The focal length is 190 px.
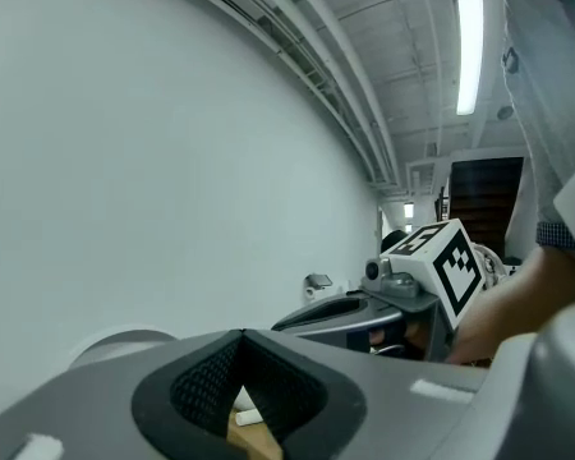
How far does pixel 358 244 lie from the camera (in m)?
2.282

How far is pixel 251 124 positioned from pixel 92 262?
0.913 metres

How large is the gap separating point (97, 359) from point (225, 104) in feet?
3.332

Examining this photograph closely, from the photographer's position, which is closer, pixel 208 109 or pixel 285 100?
pixel 208 109

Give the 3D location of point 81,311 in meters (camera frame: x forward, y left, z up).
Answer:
(0.306, 0.536, -0.221)

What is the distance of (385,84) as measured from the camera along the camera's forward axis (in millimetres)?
1610

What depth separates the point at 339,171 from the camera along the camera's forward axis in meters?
1.898

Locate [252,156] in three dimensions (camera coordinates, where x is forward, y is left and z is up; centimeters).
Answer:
(90.4, 16.2, 36.2)

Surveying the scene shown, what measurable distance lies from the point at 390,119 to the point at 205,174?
231.3cm

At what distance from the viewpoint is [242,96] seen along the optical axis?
0.872m

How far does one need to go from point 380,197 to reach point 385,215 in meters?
0.571

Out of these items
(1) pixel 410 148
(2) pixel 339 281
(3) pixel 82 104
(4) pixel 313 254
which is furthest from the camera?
(1) pixel 410 148

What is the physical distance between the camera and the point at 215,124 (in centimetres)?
72.9

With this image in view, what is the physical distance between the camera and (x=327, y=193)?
1.614 metres

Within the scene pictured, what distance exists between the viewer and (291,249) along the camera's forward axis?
1.135 m

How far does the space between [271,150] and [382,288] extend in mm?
1008

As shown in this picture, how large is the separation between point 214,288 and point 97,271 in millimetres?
411

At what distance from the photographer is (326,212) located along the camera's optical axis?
1.564m

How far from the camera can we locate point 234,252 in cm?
77.8

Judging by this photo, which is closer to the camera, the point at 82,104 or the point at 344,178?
the point at 82,104

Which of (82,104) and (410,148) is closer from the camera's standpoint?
(82,104)

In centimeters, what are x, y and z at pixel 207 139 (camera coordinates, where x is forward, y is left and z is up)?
(69.3, 30.7, 37.0)

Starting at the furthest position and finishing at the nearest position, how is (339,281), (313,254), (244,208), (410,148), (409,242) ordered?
1. (410,148)
2. (339,281)
3. (313,254)
4. (244,208)
5. (409,242)
